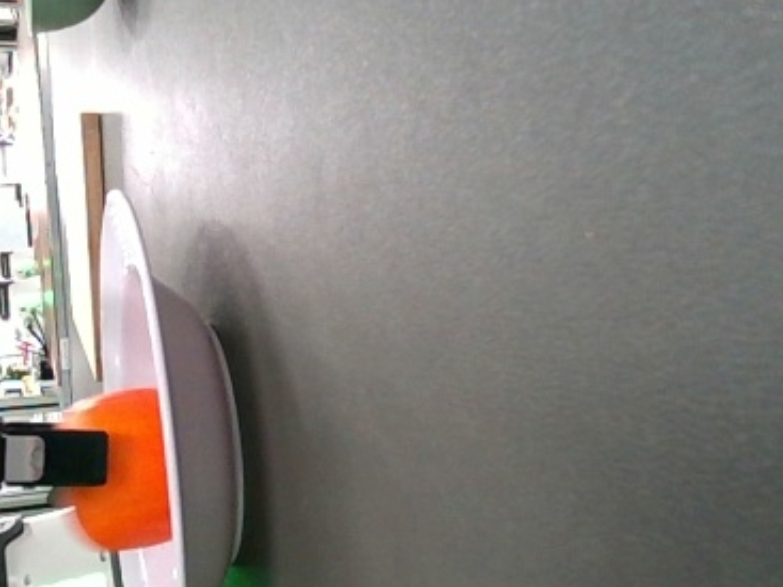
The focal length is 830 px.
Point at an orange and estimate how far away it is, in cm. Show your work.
Pixel: (124, 485)
Endpoints: (104, 393), (118, 550)
Span in the image = √((118 - 104)² + (550 - 393)²) = 158 px
Physical span ≈ 6.9 cm
Distance from the camera = focal length × physical span / span in the image = 830 × 6.9 / 158 = 36.2 cm
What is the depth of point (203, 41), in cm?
31.5
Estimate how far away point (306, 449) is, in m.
0.236
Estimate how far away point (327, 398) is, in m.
0.217
